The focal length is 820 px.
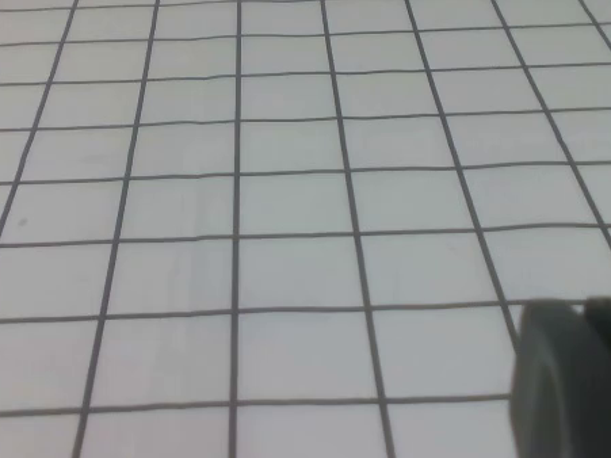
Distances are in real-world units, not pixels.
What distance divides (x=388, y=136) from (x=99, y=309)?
6.03 inches

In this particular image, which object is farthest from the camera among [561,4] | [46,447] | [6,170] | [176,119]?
[561,4]

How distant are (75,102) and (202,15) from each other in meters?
0.10

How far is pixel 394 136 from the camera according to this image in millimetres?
371

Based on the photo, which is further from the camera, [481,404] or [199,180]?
[199,180]

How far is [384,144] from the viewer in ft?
1.20

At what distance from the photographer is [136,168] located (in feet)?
1.17

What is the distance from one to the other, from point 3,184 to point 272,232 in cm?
12.1

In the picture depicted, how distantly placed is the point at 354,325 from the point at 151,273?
80mm

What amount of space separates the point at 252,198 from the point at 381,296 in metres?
0.07

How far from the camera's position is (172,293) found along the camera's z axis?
301 mm

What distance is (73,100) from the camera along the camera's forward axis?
39.5 centimetres

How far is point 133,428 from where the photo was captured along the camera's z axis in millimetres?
259

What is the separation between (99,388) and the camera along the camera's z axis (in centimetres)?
27.0

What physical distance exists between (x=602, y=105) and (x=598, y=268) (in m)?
0.11

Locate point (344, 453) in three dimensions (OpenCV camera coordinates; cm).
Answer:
(1.2, 6.8, 25.3)

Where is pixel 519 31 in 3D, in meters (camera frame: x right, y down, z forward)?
(0.113, -0.104, 0.438)

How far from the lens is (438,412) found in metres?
0.26

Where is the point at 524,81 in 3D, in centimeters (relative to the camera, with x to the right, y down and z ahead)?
(10.6, -7.2, 40.4)

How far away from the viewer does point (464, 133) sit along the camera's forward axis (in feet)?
1.22

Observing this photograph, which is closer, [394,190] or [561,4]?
[394,190]

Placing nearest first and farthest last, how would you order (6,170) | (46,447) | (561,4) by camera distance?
(46,447)
(6,170)
(561,4)

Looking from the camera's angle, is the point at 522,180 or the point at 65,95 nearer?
the point at 522,180
